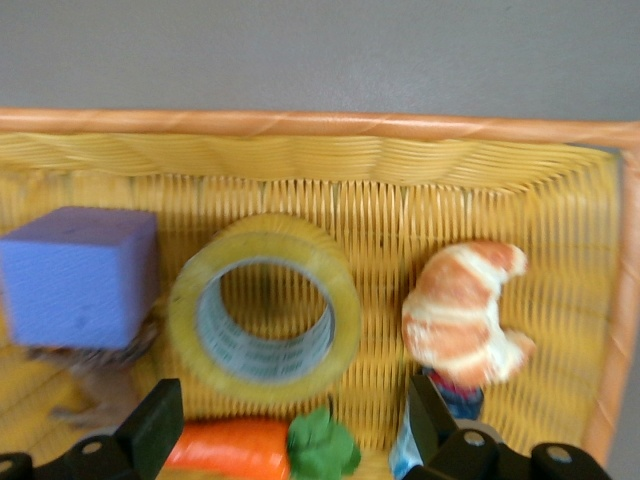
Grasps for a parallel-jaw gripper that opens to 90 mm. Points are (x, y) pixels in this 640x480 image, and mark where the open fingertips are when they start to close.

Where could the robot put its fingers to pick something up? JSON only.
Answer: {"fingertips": [[288, 296], [392, 280]]}

